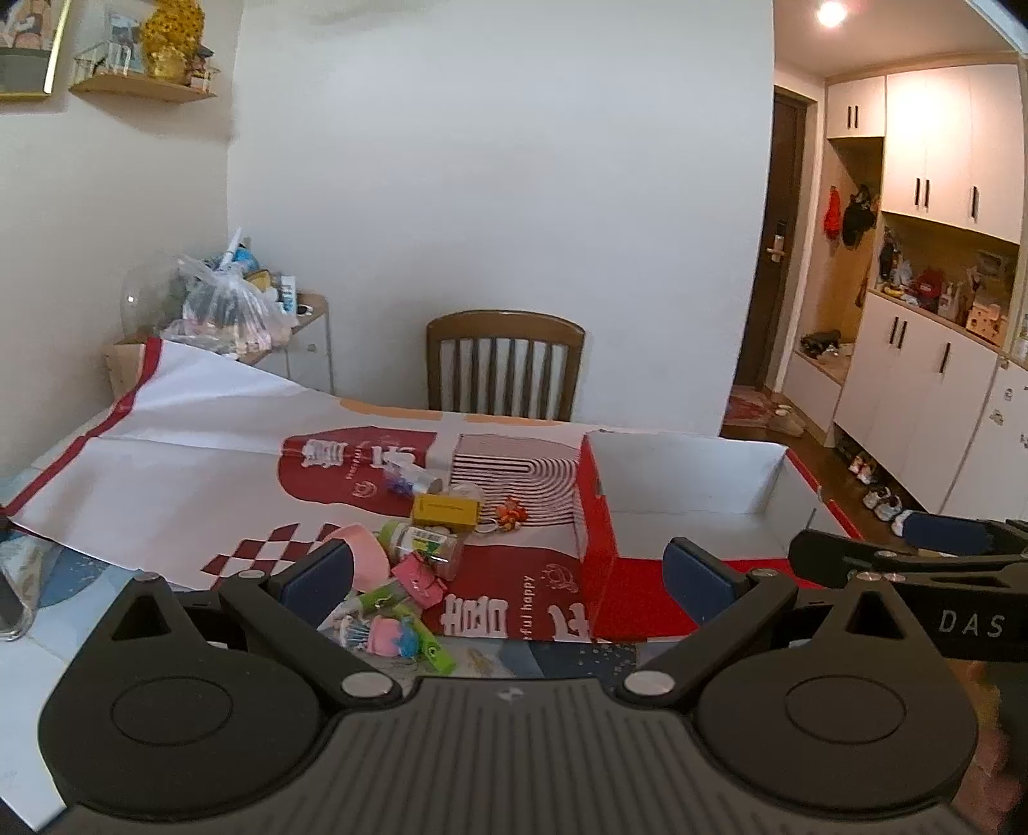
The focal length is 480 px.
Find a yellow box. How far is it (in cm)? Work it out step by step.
Pixel: (451, 511)
Opposite edges: (413, 508), (478, 517)
Size in the image = √((478 − 413)² + (517 − 508)²) = 66 px
Physical size ≈ 7.2 cm
Depth = focal length × physical size ÷ size in the image = 480 × 7.2 ÷ 66 = 52.4 cm
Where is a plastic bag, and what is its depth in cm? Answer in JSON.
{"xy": [226, 308], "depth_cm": 90.4}
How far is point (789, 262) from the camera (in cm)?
266.9
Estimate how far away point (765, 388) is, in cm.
300.0
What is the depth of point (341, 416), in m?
0.765
